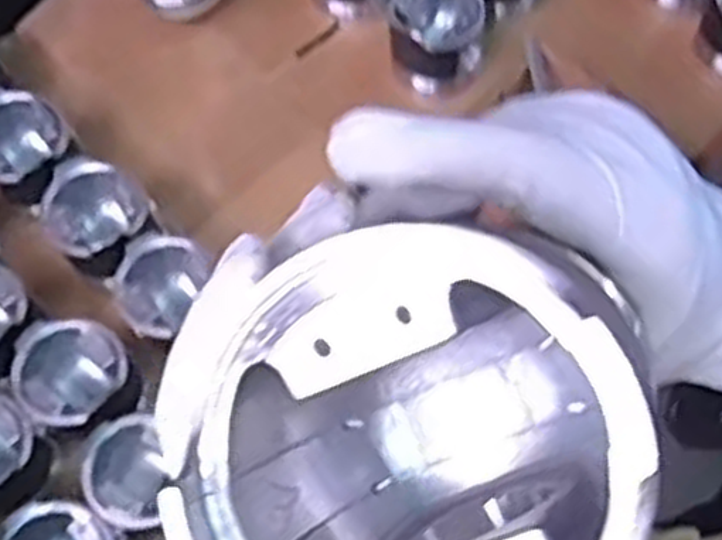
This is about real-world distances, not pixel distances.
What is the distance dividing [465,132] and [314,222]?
0.045m

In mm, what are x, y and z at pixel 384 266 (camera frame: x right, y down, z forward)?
(5, -1, 216)

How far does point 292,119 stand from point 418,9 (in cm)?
17.5

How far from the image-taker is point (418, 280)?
0.215 metres

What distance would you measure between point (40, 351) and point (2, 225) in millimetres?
188

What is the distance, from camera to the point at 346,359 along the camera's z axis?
22.1 cm

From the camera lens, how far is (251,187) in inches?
43.78

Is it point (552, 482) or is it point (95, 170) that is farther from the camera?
point (95, 170)

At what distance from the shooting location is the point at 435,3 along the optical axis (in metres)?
1.102

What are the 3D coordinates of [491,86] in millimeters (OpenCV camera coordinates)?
(140, -192, 1106)

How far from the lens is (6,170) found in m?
1.043

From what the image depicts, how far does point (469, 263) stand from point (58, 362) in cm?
81.2

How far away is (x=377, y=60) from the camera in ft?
3.727

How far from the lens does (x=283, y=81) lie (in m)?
1.165

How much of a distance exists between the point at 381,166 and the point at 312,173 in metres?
0.842

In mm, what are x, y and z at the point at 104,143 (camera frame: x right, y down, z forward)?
(-271, -133, 1178)

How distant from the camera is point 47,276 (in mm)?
1111

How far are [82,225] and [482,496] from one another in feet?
2.820

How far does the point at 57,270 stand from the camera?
1112 millimetres
